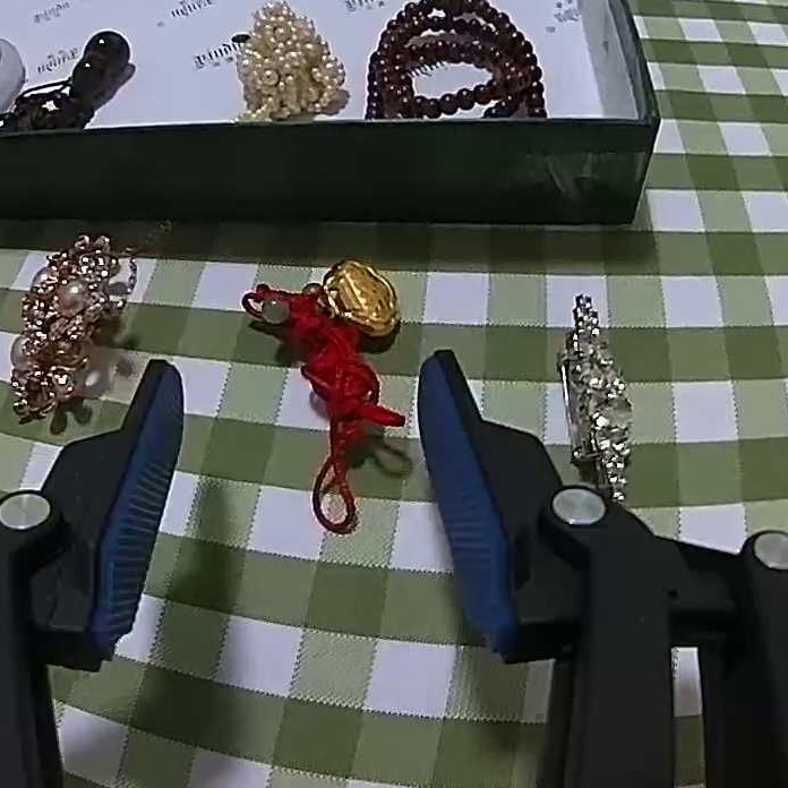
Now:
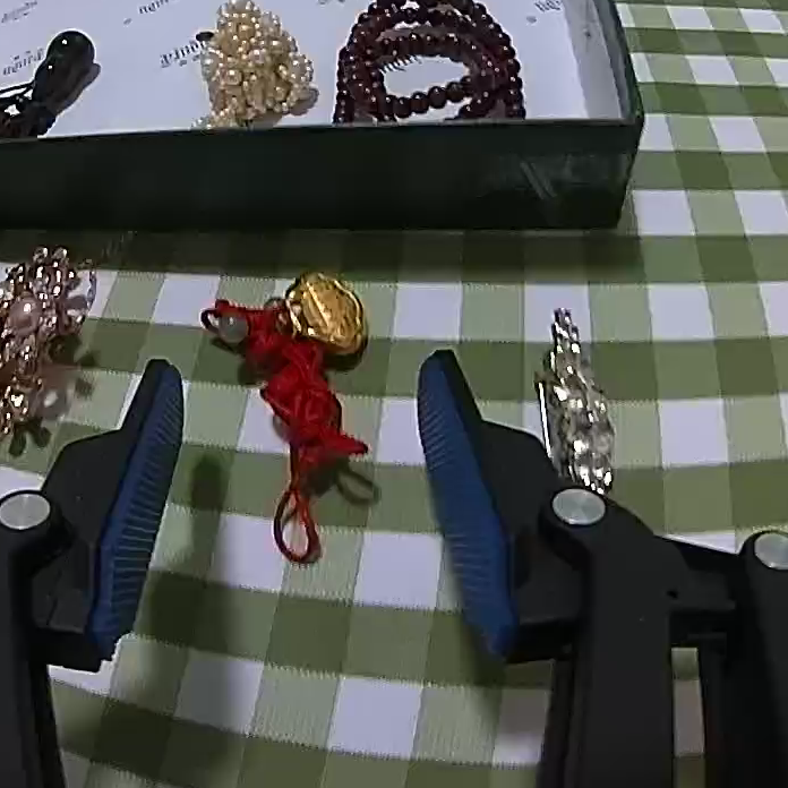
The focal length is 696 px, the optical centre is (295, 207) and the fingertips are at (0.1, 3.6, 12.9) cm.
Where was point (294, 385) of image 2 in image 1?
[334, 363]
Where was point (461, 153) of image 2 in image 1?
[488, 149]
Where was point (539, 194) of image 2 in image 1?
[561, 188]
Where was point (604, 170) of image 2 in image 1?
[621, 168]
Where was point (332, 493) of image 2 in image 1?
[368, 466]
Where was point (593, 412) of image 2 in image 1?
[613, 391]
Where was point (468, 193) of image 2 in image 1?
[494, 186]
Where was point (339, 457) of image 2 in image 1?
[375, 432]
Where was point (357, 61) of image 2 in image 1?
[387, 65]
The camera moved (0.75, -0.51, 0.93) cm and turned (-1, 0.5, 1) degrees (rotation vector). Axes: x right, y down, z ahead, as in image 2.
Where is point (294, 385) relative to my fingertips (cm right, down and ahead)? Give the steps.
Same point in image 1: (334, 363)
Lens distortion: small
Without the rotation = (334, 363) rotated by (1, -0.5, -1) degrees = (330, 350)
Disparity in x = 330 - 294 = 36 px
Pixels from centre = 330 - 295 = 35 px
Depth = (focal length * move right - pixels from centre * move ahead) / disparity = (696 * 0.75 - 35 * 0.93) / 36 = (522 - 32.55) / 36 = 489.45 / 36 = 13.6 cm
Right of the camera = (x - centre x) * depth / focal length = (294 - 295) * 13.6 / 696 = 0.0 cm
Down from the camera = (y - centre y) * depth / focal length = (385 - 207) * 13.6 / 696 = 3.5 cm
Offset = (right, down, depth) - fingertips = (0.0, 3.5, 13.6) - (0.1, 3.6, 12.9) = (-0.1, -0.1, 0.7) cm
Would the fingertips close on that exact spot? maybe
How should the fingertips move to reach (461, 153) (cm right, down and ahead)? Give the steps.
Same point in image 1: (488, 149)
Lens distortion: too large to triangulate
Depth by eye ≈ 14.1 cm
Right of the camera = (x - centre x) * depth / focal length = (461 - 295) * 14.1 / 696 = 3.4 cm
Down from the camera = (y - centre y) * depth / focal length = (153 - 207) * 14.1 / 696 = -1.1 cm
Offset = (right, down, depth) - fingertips = (3.4, -1.1, 14.1) - (0.1, 3.6, 12.9) = (3.3, -4.7, 1.2) cm
Would the fingertips close on that exact spot? no
